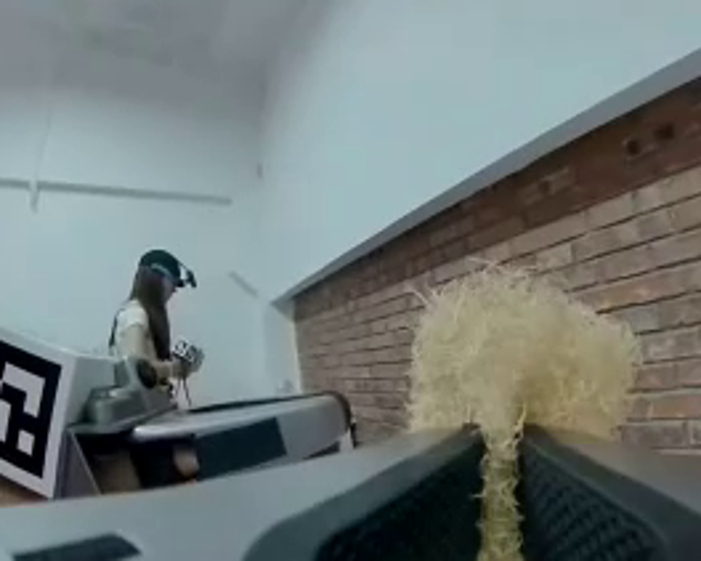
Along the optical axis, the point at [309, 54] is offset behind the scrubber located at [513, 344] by 2.09 metres.
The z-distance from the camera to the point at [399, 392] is 1.55 metres.
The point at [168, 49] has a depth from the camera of 2.80 metres.
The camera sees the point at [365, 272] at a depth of 1.81 metres.
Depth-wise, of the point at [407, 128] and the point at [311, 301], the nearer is the point at [407, 128].
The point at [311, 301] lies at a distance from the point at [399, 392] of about 1.02 metres.
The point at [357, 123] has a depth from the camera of 1.57 metres.
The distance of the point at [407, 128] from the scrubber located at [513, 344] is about 1.23 metres.
